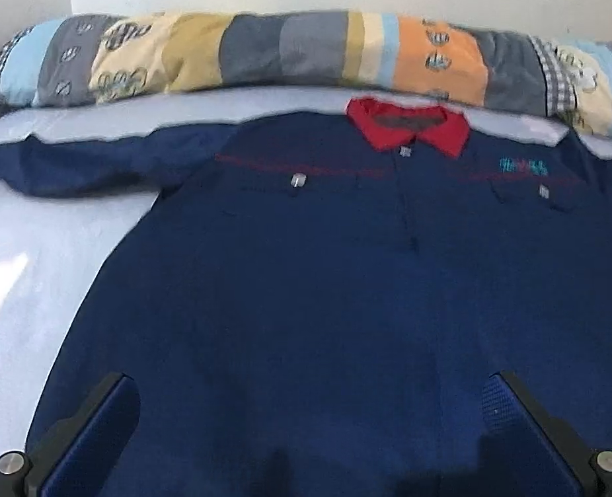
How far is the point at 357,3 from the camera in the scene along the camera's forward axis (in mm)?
993

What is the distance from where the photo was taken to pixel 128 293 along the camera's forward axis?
263mm

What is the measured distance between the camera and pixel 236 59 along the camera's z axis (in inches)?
24.87

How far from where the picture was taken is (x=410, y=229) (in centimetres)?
33.5

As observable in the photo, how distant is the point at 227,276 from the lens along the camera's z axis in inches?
11.28

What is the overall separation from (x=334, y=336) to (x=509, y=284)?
0.14 meters

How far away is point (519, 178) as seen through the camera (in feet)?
1.34

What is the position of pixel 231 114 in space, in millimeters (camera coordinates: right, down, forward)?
(-112, -201, 583)

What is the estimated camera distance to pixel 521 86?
0.59 metres

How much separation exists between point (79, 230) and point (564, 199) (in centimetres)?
50.6

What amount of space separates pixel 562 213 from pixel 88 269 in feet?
1.49

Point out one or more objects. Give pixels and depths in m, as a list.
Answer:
- large navy work jacket (364,326): 0.253 m
- long patchwork bolster (330,53): 0.620 m
- red collar (406,129): 0.512 m

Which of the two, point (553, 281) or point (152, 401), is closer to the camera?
point (152, 401)

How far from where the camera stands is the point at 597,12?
0.90 metres

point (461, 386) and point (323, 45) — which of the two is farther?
point (323, 45)

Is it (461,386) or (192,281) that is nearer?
(461,386)

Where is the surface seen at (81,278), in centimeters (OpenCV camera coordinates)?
(-18.7, 2.4, 30.3)

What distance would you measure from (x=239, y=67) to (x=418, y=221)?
0.46m
